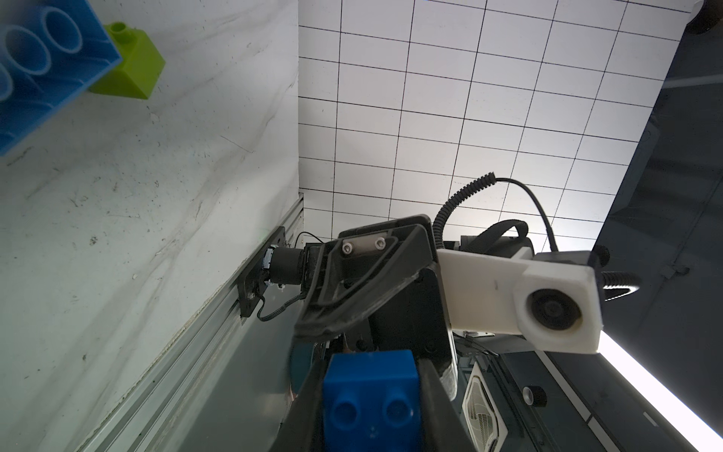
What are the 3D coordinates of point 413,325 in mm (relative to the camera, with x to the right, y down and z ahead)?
(24, 55, 153)

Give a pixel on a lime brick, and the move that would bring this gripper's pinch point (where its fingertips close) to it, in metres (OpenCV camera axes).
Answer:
[128, 66], offset (-0.138, -0.134, 0.047)

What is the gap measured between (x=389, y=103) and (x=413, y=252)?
61.6cm

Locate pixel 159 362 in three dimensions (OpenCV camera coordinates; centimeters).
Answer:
(-19.1, 11.2, 22.5)

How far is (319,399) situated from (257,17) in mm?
470

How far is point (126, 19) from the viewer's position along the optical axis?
6.71 inches

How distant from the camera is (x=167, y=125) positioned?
213 mm

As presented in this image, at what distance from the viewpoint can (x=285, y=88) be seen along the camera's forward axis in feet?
1.737

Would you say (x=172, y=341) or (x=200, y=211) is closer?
(x=172, y=341)

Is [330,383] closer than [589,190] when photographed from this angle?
Yes

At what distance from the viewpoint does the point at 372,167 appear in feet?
2.355

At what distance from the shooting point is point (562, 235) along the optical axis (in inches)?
32.08

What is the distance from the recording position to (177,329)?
0.248m

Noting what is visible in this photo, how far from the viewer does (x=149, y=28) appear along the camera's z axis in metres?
0.189

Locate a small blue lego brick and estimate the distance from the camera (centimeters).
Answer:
(371,395), 8.3 centimeters

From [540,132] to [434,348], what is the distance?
30.27 inches

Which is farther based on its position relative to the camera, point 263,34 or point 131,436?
point 263,34

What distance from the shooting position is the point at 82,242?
15.4 centimetres

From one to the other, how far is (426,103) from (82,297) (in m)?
0.694
